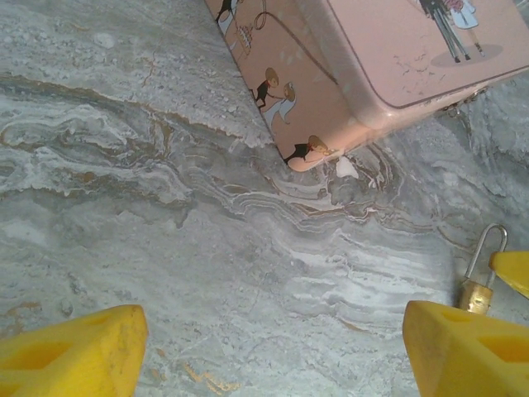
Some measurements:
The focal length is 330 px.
Question: How far is it, along the gripper's heading, from the fingertips to the padlock at (478, 285)? Roughly is fine.
Answer: 143 millimetres.

Question: Check: the pale fleck at (345, 168) lies to the left of the end effector?
Answer: Nope.

Question: Find the left/right offset of the padlock at (478, 285) relative to the tips of the gripper. Roughly is fine.
Answer: Right 171 millimetres.

Question: how far ahead of the gripper tips is the pale fleck at (345, 168) along its axis
Roughly is fine.
Answer: 166 millimetres.

